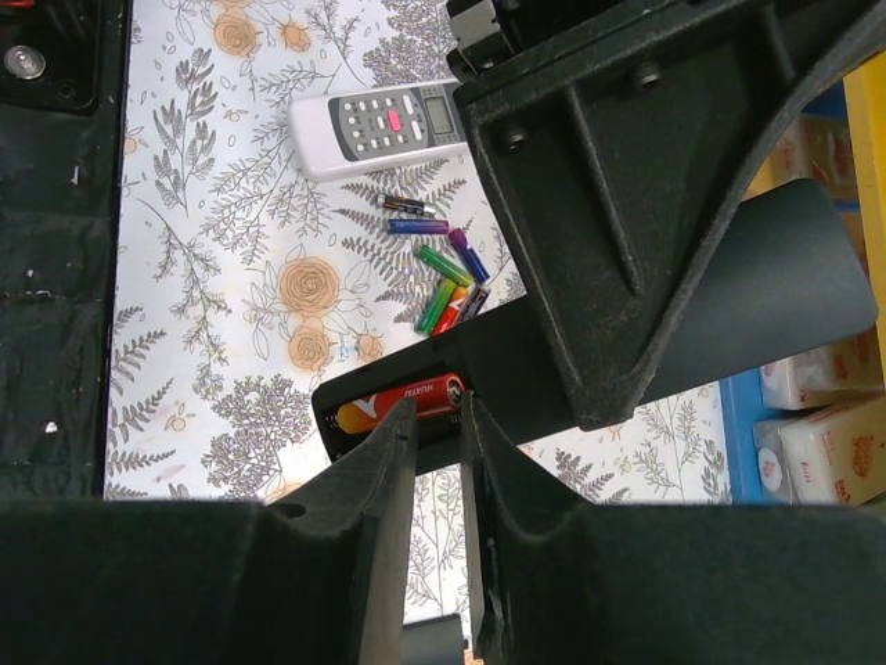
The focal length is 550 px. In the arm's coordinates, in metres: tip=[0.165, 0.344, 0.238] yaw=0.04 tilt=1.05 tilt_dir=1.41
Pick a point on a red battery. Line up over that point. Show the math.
Red battery: pixel (438, 395)
Going straight down, the gripper lands at: (432, 408)
Error right in the image ≈ 0.001 m
Error up in the image ≈ 0.004 m
Image right, in the arm's axes = (cos(yaw), sin(yaw)) = (cos(0.04), sin(0.04)) = (0.999, 0.040)
Image up, in the arm's axes = (-sin(yaw), cos(yaw)) = (-0.040, 0.999)
Move = error right * image right + error up * image up = 0.001 * (0.999, 0.040) + 0.004 * (-0.040, 0.999) = (0.001, 0.004) m
Target = tip + move = (0.165, 0.344) + (0.001, 0.004) = (0.166, 0.348) m
Distance to move = sqrt(0.001^2 + 0.004^2) = 0.004 m
Lined up before moving (within 0.02 m)? 0.004 < 0.02, so yes
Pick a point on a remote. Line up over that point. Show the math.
Remote: pixel (382, 128)
Going straight down, the gripper lands at: (432, 408)
Error right in the image ≈ 0.025 m (measured parallel to the ground, though from here the point appears left of the landing spot)
Error up in the image ≈ 0.190 m
Image right, in the arm's axes = (cos(yaw), sin(yaw)) = (cos(0.04), sin(0.04)) = (0.999, 0.040)
Image up, in the arm's axes = (-sin(yaw), cos(yaw)) = (-0.040, 0.999)
Move = error right * image right + error up * image up = 0.025 * (0.999, 0.040) + 0.190 * (-0.040, 0.999) = (0.017, 0.191) m
Target = tip + move = (0.165, 0.344) + (0.017, 0.191) = (0.182, 0.535) m
Distance to move = sqrt(0.017^2 + 0.191^2) = 0.192 m
Lined up before moving (within 0.02 m)? 0.192 >= 0.02, so no
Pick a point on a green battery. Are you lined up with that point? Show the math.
Green battery: pixel (435, 259)
Going straight down, the gripper lands at: (432, 408)
Error right in the image ≈ 0.066 m
Error up in the image ≈ 0.105 m
Image right, in the arm's axes = (cos(yaw), sin(yaw)) = (cos(0.04), sin(0.04)) = (0.999, 0.040)
Image up, in the arm's axes = (-sin(yaw), cos(yaw)) = (-0.040, 0.999)
Move = error right * image right + error up * image up = 0.066 * (0.999, 0.040) + 0.105 * (-0.040, 0.999) = (0.062, 0.108) m
Target = tip + move = (0.165, 0.344) + (0.062, 0.108) = (0.227, 0.452) m
Distance to move = sqrt(0.062^2 + 0.108^2) = 0.125 m
Lined up (within 0.02 m)? 0.125 >= 0.02, so no
